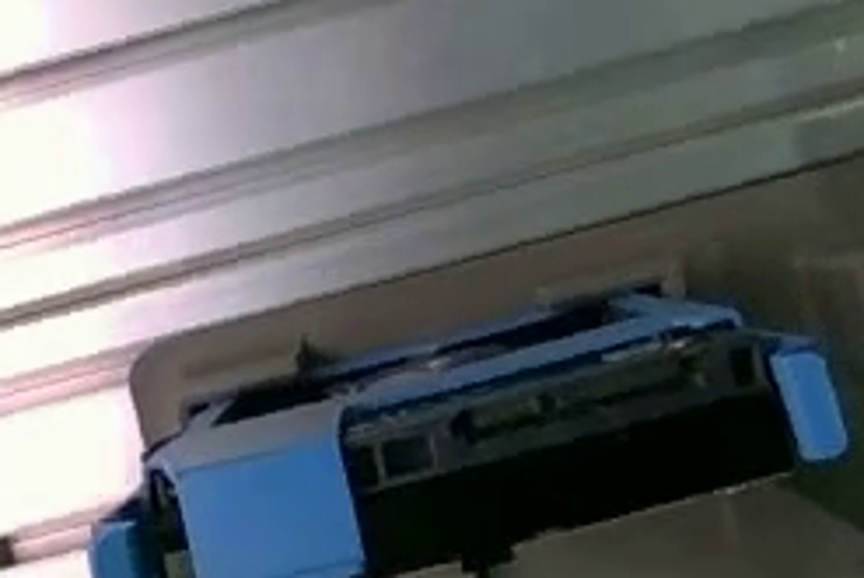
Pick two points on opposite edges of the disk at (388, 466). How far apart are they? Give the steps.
Real size ≈ 11.3 cm
Edge pixels: (92, 540), (829, 358)
Size in pixels = √((829 − 92)² + (540 − 358)²) = 759 px
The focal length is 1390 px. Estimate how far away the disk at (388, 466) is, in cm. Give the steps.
Distance = focal length × real size / size in pixels = 1390 × 11.3 / 759 = 20.7 cm
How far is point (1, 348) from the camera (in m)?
0.373
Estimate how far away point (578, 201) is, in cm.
37.2
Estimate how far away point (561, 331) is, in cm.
32.5
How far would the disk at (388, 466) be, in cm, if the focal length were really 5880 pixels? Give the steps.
Distance = focal length × real size / size in pixels = 5880 × 11.3 / 759 = 87.5 cm
